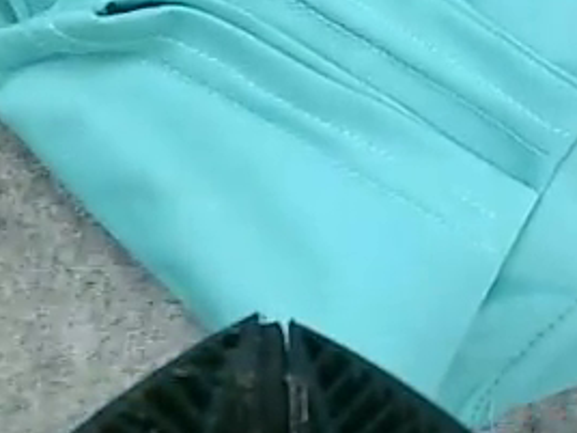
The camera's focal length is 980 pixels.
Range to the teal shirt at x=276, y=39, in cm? 21.4
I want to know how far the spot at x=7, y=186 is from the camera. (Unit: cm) 23.1
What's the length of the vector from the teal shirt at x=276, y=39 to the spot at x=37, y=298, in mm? 86
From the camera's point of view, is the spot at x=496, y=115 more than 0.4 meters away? No
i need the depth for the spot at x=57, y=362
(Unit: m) 0.245
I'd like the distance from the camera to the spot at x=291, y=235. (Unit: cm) 22.1
